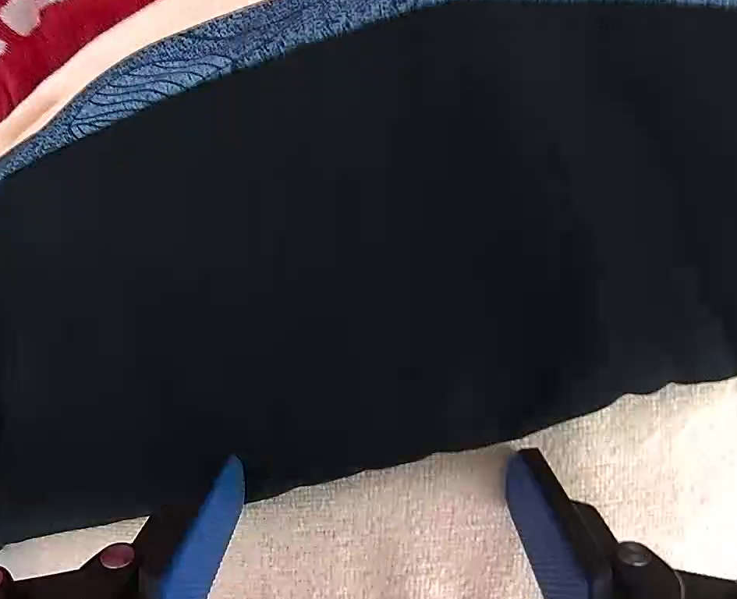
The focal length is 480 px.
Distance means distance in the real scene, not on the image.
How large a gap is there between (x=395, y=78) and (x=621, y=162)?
69mm

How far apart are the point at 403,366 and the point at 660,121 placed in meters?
0.102

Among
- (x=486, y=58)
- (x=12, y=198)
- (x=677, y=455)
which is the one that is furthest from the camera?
(x=12, y=198)

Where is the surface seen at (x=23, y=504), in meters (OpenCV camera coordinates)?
(-0.126, 0.071, 0.129)

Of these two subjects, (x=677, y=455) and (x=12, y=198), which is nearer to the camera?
(x=677, y=455)

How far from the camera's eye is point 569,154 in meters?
0.115

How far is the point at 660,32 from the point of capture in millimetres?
120

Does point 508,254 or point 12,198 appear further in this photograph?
point 12,198

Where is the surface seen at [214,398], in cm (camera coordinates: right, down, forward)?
(-4.1, 2.6, 12.0)

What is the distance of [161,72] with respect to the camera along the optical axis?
0.166 metres

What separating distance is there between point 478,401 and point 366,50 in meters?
0.111

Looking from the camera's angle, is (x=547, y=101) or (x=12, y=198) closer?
(x=547, y=101)

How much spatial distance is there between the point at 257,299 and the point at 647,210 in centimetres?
10.5

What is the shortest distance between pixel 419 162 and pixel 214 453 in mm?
94

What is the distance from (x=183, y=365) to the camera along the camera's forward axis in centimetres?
12.5

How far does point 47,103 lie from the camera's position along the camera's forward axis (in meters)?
0.211

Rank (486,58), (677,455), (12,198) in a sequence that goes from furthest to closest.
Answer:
1. (12,198)
2. (486,58)
3. (677,455)

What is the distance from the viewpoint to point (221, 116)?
148mm

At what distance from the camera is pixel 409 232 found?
120mm

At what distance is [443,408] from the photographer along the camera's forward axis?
108mm

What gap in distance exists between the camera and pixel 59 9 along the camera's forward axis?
0.624 feet

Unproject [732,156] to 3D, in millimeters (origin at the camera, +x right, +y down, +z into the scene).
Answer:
(106, -45, 106)
